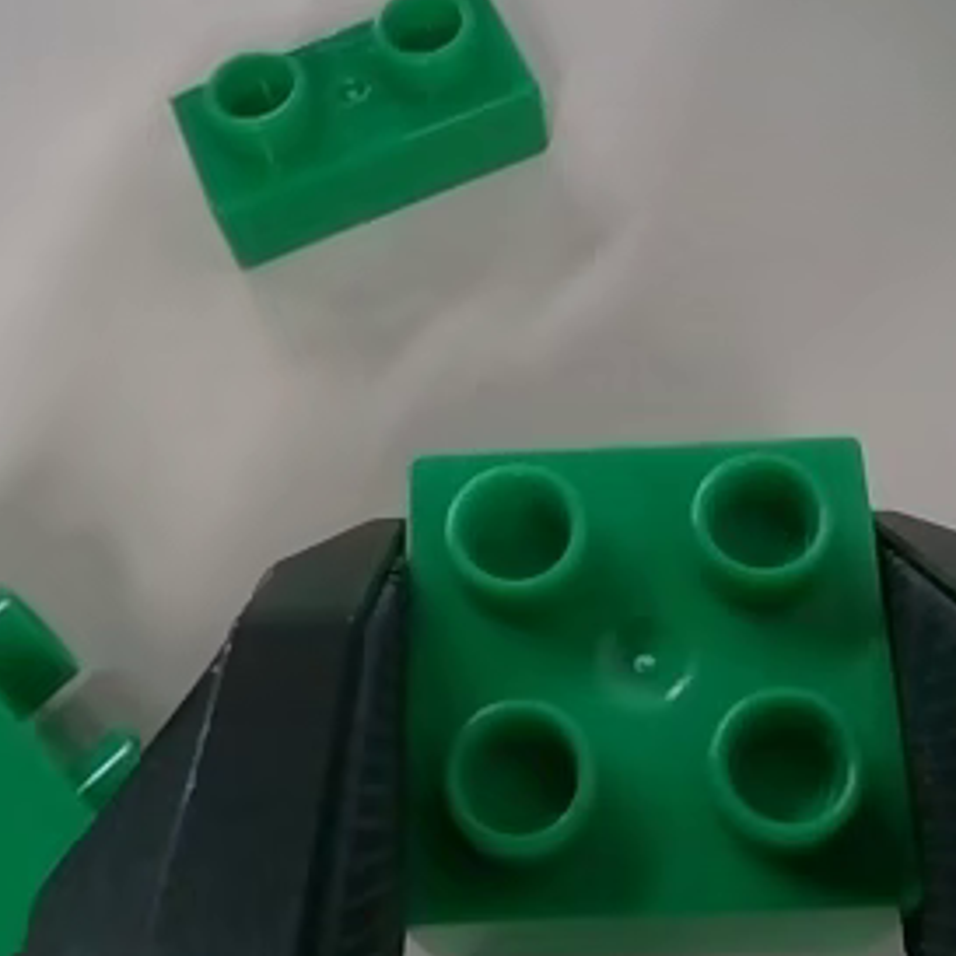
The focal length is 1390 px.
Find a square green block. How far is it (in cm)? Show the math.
Location: (653, 698)
Edge pixels: (650, 447), (664, 944)
Size in pixels = sqrt((664 - 650)**2 + (944 - 447)**2) = 497 px
True size ~ 3.1 cm
Depth = focal length * true size / size in pixels = 1390 * 3.1 / 497 = 8.7 cm
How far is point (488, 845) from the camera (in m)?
0.08
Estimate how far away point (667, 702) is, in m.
0.09
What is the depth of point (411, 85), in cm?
13.2
